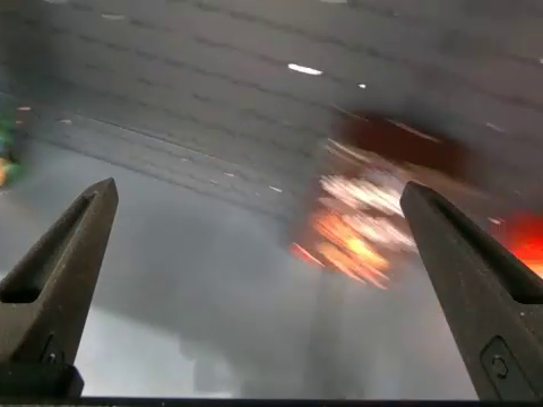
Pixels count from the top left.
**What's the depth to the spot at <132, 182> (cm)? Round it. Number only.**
40

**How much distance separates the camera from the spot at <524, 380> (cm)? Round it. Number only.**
7

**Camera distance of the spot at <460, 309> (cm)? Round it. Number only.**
9

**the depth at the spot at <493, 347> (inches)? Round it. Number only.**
3

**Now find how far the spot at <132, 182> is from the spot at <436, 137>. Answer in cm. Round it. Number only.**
30

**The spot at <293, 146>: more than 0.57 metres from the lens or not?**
no

